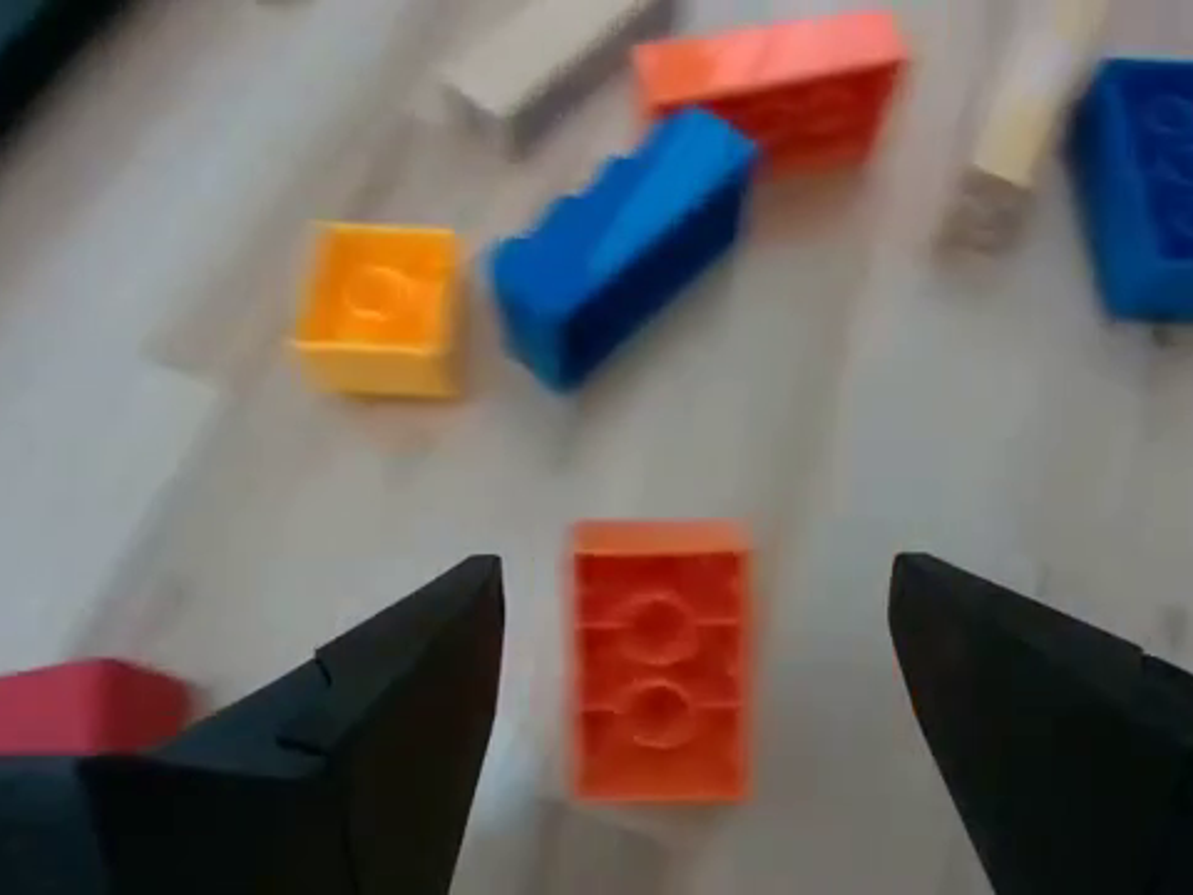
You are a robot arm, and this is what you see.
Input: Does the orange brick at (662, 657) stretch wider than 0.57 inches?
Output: Yep.
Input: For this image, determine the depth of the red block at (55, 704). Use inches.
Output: 5.1 inches.
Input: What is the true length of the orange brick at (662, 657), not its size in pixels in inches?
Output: 1.9 inches.
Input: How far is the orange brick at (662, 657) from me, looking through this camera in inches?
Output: 5.5 inches.
